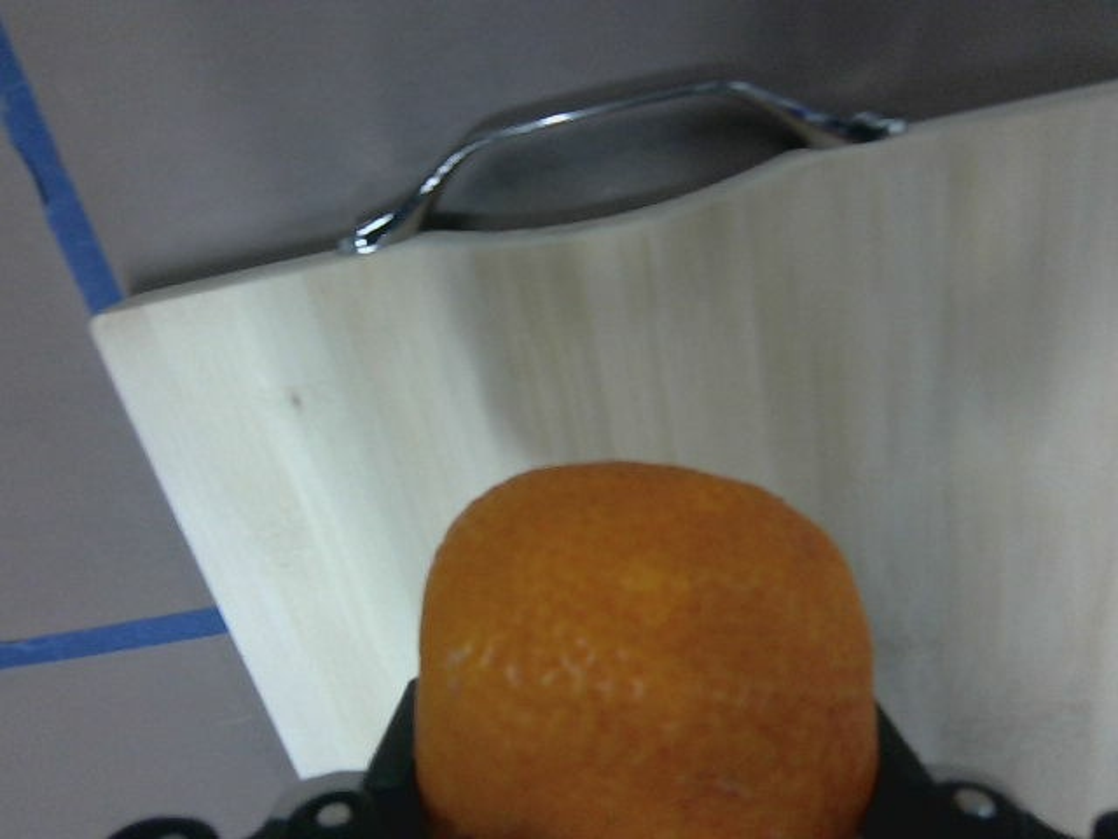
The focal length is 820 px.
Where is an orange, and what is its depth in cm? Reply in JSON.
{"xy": [647, 659], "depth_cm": 11.4}
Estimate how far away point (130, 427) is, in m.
0.23
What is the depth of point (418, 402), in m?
0.21
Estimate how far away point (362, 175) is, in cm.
19.2
